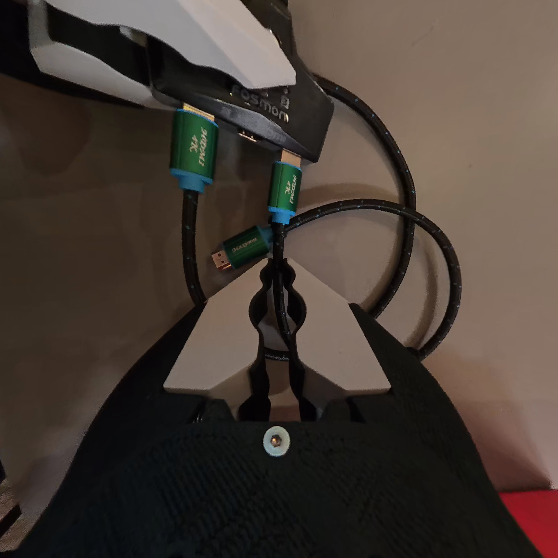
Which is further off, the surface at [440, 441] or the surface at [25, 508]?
the surface at [25, 508]
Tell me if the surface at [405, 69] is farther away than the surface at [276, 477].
yes
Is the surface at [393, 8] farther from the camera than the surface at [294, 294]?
yes
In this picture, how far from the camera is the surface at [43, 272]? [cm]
around 14.6 cm
